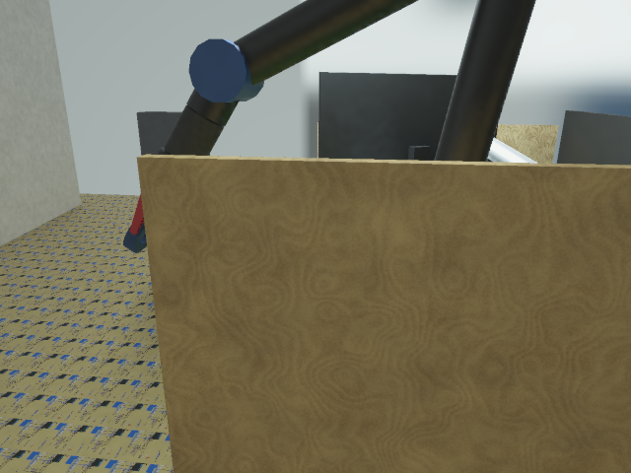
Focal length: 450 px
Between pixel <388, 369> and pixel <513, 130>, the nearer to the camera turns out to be pixel <388, 369>.
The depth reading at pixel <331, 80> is 1094 millimetres.
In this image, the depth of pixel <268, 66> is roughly 615 millimetres.
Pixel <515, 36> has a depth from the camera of 514 millimetres.
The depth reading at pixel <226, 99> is 624 millimetres.
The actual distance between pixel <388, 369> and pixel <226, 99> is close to 414 millimetres.
